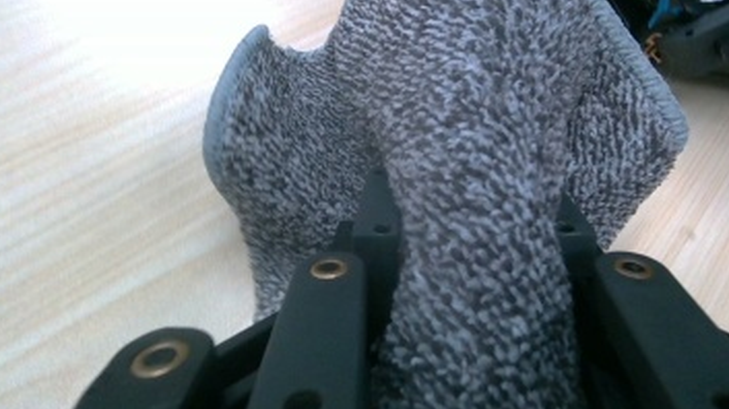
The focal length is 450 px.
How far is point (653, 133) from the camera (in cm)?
10.2
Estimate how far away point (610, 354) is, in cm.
6.4
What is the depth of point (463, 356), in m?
0.066
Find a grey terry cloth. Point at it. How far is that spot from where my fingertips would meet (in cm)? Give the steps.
Where the fingertips would meet: at (449, 199), depth ≈ 11.4 cm
Grey terry cloth: at (459, 129), depth ≈ 7.8 cm
Ahead = object depth − fingertip depth = 7.8 − 11.4 = -3.6 cm
Right of the fingertips ≈ -0.1 cm
Down from the fingertips ≈ -1.5 cm
Distance = √(ahead² + right² + down²) = √((-3.6)² + (-0.1)² + (-1.5)²) = 3.9 cm
